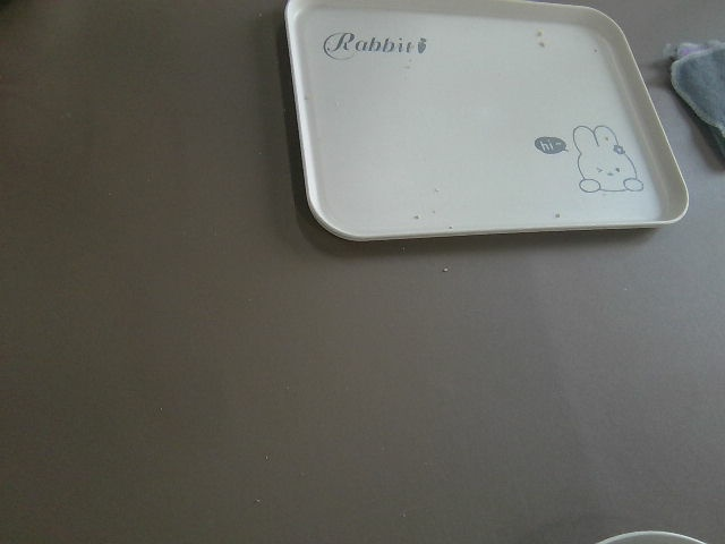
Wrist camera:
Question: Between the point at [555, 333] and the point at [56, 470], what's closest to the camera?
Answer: point at [56, 470]

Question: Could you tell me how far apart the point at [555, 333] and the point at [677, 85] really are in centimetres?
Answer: 28.6

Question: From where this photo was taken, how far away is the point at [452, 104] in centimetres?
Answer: 41.5

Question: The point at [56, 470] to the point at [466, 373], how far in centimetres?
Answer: 23.6

